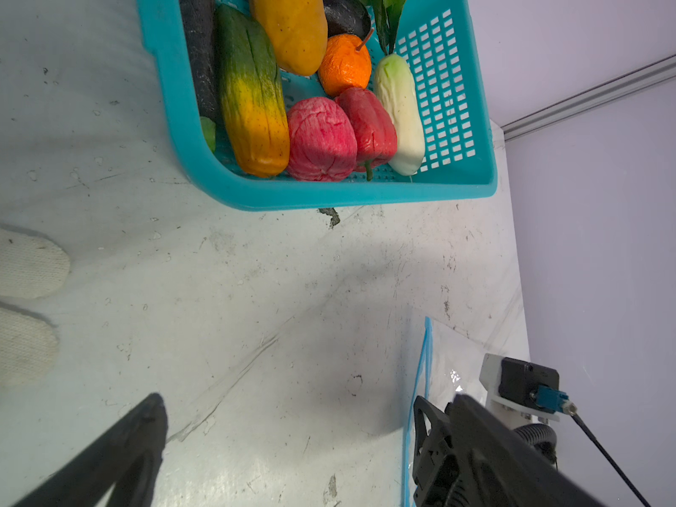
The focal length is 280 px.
Q1. Can you measure the spot at <452, 172> to the basket at <309, 200>? A rough figure will do. Don't use digits.
A1. twenty-seven centimetres

Q2. which one is more distant the food at <322, 136> or the basket at <309, 200>
A2. the food

Q3. I want the one farther from the camera, the spot at <584, 27> or the spot at <110, 165>.
A3. the spot at <584, 27>

